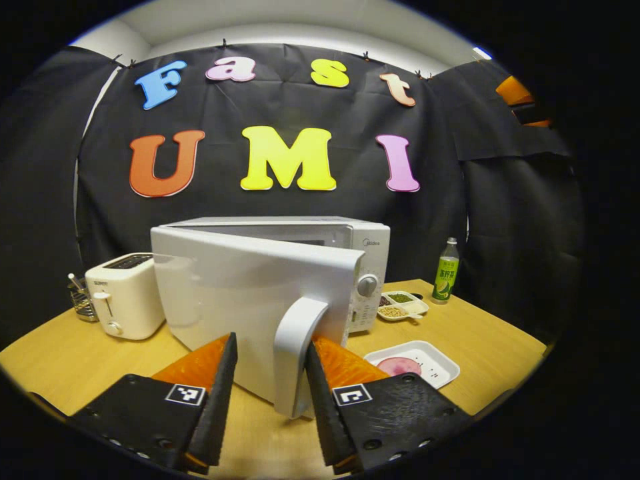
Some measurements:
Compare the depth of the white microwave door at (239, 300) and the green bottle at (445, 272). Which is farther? the green bottle
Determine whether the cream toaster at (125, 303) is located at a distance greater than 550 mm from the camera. no
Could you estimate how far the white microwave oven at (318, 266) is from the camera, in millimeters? 125 mm
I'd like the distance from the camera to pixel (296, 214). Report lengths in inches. 27.8 in
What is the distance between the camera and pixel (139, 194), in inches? 20.3 in
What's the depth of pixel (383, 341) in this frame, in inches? 14.2 in
